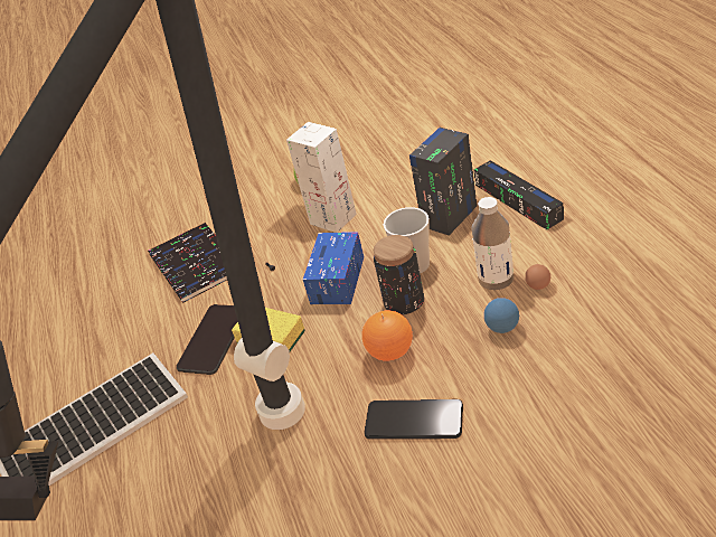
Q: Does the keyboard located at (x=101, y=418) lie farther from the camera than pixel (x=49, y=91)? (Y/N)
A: Y
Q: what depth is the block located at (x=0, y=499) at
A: I'd say 91 centimetres.
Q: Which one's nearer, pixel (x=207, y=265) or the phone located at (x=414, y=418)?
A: The phone located at (x=414, y=418) is closest.
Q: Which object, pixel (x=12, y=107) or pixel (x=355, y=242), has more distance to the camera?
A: Pixel (x=12, y=107) lies farther out.
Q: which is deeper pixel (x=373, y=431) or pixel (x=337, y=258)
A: Pixel (x=337, y=258) sits farther back.
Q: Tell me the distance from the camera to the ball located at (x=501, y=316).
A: About 134 centimetres from the camera.
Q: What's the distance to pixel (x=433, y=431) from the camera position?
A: Close to 125 centimetres.
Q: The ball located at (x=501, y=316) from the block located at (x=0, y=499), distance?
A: The distance is about 77 centimetres.
